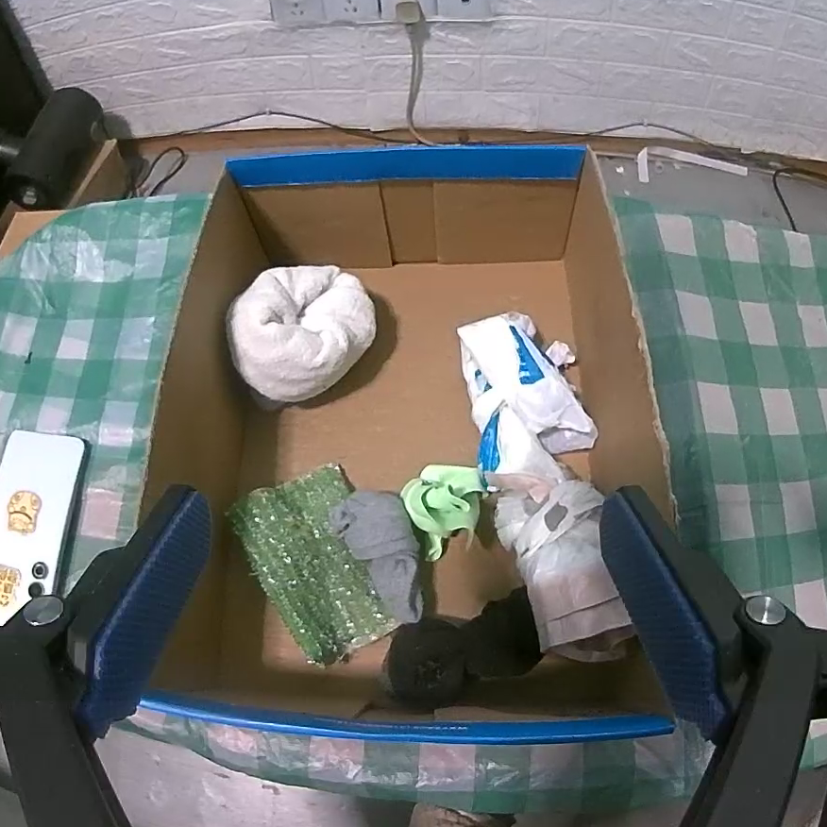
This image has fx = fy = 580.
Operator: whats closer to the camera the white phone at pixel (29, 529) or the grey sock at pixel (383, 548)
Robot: The grey sock
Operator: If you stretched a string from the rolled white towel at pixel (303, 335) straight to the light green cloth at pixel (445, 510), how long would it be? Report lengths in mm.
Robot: Approximately 123mm
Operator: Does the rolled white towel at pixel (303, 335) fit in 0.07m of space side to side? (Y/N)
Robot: N
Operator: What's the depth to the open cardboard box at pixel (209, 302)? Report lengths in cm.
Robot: Approximately 31.3cm
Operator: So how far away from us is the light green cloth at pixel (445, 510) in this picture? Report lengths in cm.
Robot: Approximately 28.7cm
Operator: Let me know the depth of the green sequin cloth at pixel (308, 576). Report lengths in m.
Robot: Approximately 0.290m
